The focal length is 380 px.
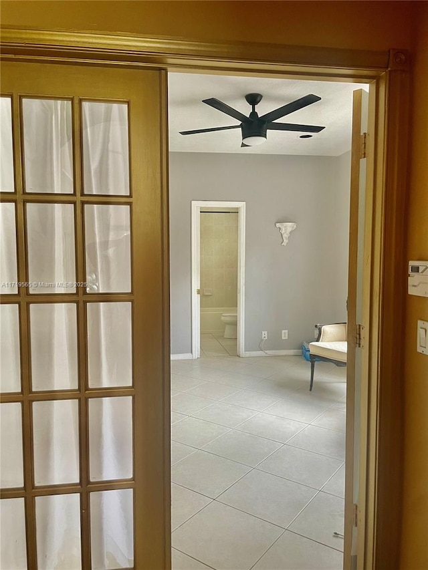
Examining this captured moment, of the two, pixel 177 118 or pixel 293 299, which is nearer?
pixel 177 118

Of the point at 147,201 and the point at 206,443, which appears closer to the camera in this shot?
the point at 147,201

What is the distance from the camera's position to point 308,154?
17.3ft

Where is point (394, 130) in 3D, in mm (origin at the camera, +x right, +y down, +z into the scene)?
(705, -602, 1497)

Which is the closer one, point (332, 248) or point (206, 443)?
point (206, 443)

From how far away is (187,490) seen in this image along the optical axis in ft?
7.79

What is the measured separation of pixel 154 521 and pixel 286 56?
6.06 ft

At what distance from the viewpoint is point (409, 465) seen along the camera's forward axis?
5.00 feet

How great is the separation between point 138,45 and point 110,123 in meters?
0.28

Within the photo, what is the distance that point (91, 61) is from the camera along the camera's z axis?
136cm

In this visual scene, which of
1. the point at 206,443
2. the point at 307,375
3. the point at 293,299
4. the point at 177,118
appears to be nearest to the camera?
the point at 206,443

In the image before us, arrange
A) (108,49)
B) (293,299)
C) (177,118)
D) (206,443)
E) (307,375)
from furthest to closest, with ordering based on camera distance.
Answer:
(293,299) > (307,375) > (177,118) > (206,443) > (108,49)

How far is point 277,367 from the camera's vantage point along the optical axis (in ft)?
16.2

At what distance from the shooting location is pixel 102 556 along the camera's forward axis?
1495mm

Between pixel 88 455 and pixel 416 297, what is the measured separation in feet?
4.59

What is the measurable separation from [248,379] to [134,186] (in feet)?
11.4

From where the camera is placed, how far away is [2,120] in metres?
1.35

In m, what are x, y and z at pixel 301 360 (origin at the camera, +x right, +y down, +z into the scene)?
(1.20, 1.03, 5.25)

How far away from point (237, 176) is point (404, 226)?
3.93 m

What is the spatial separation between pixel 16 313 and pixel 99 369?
36cm

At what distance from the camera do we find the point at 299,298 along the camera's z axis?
5492 millimetres

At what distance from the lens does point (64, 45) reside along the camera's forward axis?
1296 millimetres

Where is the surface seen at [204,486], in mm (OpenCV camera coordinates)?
(-57, 1271, 2418)
